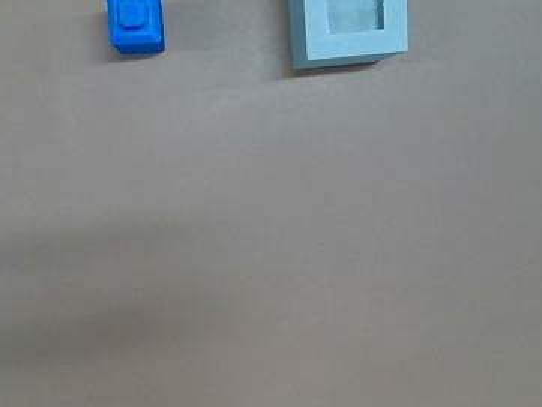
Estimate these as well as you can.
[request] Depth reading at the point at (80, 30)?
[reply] Approximately 57.5 cm.
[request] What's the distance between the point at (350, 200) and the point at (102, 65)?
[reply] Approximately 29.0 cm.
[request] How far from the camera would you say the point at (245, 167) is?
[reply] Approximately 60.9 cm.
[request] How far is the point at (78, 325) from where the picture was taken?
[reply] Approximately 60.2 cm.
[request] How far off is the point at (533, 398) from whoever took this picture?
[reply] Approximately 67.7 cm.
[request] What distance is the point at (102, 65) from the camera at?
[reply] Approximately 58.1 cm.
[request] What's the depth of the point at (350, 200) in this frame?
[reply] Approximately 62.6 cm.
